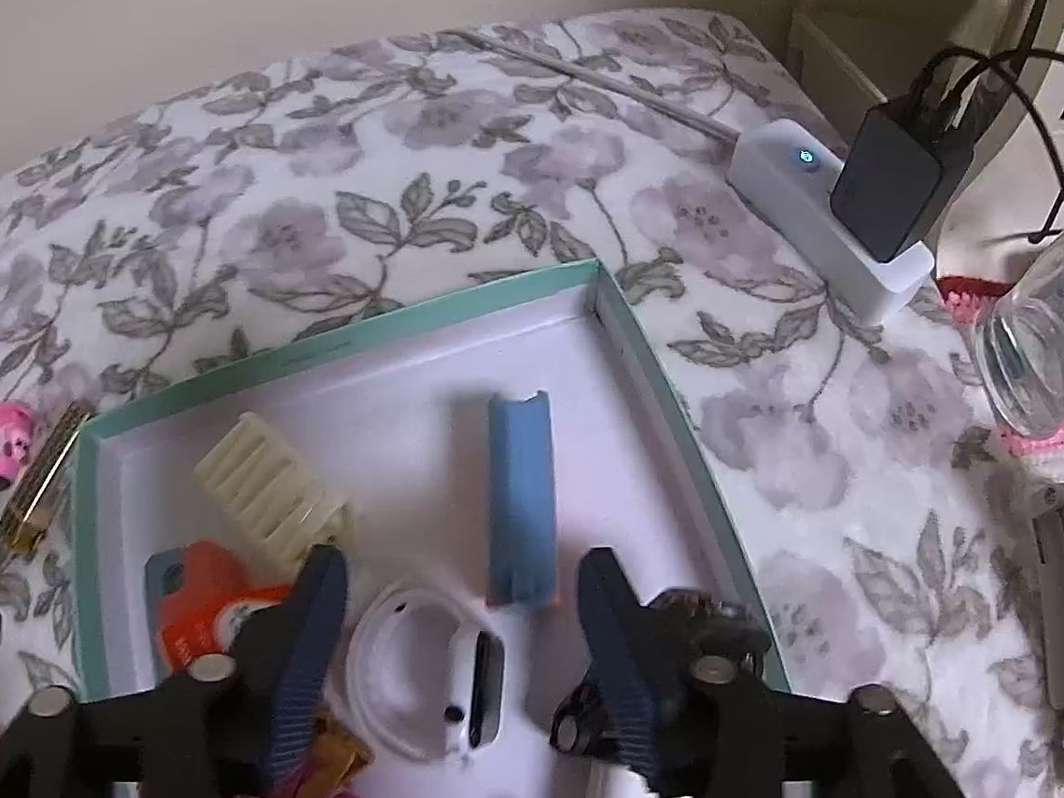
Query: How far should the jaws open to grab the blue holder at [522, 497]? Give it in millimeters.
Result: 19 millimeters.
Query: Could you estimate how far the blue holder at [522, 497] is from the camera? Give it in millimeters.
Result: 160 millimeters.
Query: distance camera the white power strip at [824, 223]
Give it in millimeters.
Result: 215 millimeters.
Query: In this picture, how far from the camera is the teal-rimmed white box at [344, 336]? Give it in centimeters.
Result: 21.3 centimeters.
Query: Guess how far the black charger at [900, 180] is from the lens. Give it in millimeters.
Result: 163 millimeters.
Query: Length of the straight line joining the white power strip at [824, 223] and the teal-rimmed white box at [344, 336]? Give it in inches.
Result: 8.6 inches.
